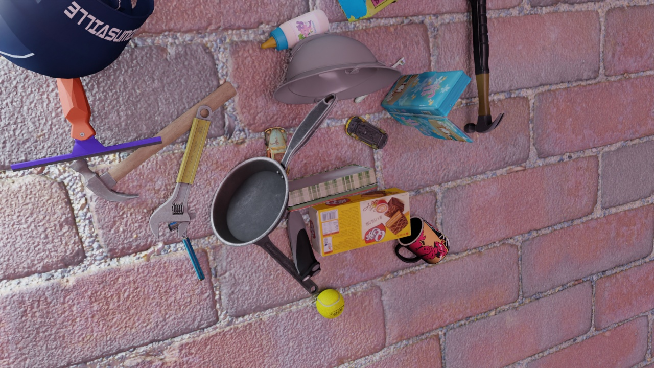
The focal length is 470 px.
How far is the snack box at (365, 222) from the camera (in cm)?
107.5
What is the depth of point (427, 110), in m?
0.945
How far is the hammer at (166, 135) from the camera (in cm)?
90.3
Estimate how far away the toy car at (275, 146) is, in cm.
97.9
